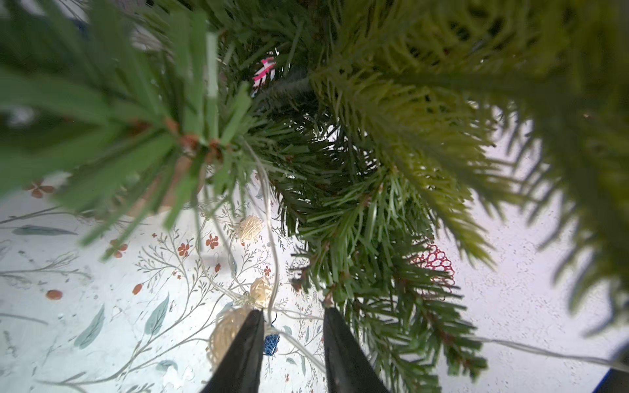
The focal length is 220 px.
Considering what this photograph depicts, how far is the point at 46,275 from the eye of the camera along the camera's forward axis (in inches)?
5.72

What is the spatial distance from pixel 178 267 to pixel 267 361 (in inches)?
7.30

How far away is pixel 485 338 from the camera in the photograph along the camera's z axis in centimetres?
56.3

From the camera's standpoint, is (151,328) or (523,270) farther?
(523,270)

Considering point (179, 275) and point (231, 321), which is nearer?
point (179, 275)

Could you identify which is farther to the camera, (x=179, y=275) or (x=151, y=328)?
(x=179, y=275)

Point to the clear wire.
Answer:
[273,244]

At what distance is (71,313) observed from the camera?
0.496 ft

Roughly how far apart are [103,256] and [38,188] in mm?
60

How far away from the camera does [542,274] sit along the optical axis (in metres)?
0.55

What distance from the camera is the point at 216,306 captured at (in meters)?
0.24

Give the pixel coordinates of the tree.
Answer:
(374,136)

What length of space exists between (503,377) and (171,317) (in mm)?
768

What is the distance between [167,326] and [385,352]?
0.634 ft

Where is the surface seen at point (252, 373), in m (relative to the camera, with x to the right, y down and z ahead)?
(-0.014, 0.050, 0.065)

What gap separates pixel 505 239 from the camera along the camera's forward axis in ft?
1.95

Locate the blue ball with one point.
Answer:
(271, 343)

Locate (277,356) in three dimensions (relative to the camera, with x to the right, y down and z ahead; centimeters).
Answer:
(-2.9, 20.8, 30.1)

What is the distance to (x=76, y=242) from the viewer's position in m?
0.16

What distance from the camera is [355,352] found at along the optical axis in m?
0.07
